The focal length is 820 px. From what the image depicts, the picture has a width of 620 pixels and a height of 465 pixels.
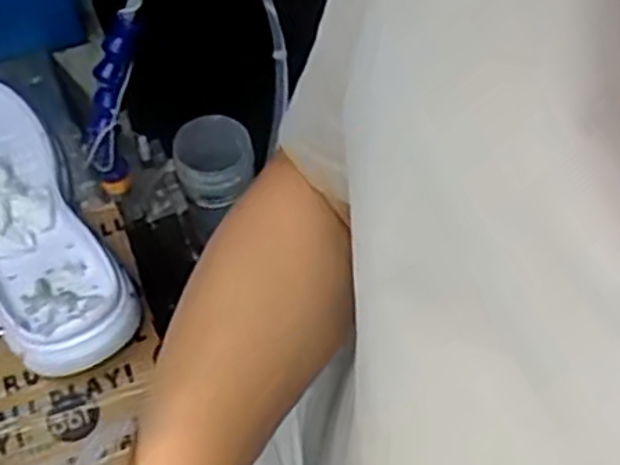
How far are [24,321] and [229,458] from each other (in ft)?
0.833

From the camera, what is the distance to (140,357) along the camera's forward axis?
0.583 meters

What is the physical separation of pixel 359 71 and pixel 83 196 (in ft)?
1.333

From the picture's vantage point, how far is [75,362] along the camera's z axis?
551mm

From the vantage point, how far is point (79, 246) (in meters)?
0.604

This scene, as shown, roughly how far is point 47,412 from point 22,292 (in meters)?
0.087

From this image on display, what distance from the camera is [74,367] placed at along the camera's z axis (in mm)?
553

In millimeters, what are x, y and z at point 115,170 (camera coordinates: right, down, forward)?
(-153, -50, 648)

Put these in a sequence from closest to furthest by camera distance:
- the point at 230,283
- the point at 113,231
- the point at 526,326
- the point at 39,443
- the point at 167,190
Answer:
1. the point at 526,326
2. the point at 230,283
3. the point at 39,443
4. the point at 113,231
5. the point at 167,190

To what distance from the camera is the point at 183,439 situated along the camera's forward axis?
34.9cm

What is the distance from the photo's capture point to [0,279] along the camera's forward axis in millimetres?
594

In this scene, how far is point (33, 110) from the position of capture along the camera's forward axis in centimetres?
68.0

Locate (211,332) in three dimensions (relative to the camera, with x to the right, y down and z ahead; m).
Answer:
(-0.045, 0.045, 0.374)

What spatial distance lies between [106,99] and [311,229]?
28.0 cm

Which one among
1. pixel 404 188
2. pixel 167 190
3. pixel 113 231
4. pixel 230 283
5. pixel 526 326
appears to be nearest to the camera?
pixel 526 326

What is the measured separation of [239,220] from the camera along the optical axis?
41.6cm

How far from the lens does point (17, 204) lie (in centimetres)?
61.2

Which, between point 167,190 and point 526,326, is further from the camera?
point 167,190

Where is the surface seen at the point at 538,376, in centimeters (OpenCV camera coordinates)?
(6.7, 4.2, 23.8)

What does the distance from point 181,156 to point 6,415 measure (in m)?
0.304

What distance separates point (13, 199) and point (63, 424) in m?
0.170

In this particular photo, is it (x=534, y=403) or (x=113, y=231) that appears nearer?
(x=534, y=403)

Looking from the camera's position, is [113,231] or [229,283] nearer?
[229,283]
